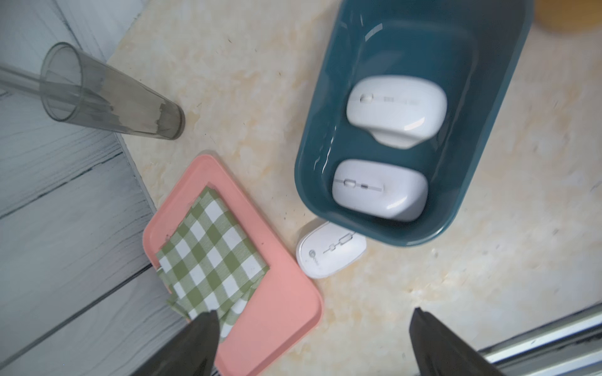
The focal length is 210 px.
Query: Robot, how far forward along the gripper's axis is the white mouse near (398, 106) from your fingertips? (Unit: meters) Digits only.
Result: 0.179
Query: Tell me how far the end effector's fingertips are from the green checked cloth near (214, 268). (Unit: meters) Digits only.
Result: 0.267
Query: Give the lateral move that would center the gripper on the pink tray near (285, 307). (Unit: meters) Digits only. Use signs: + is right.
Result: -0.030
Query: Give the up/down error between the gripper's forward axis and the white mouse near (398, 106), measured in the wrist camera view. (Unit: meters) Digits only. Count down as positive.
Result: -0.067
Query: What's the left-right separation from the fingertips to the white mouse near (398, 106)? (Unit: meters) Digits only. Positive means right.
Result: 0.099
Query: Suppose you drive the end effector forward by 0.06 metres. Would you still come up short of the pink tray near (285, 307)?
Result: Yes
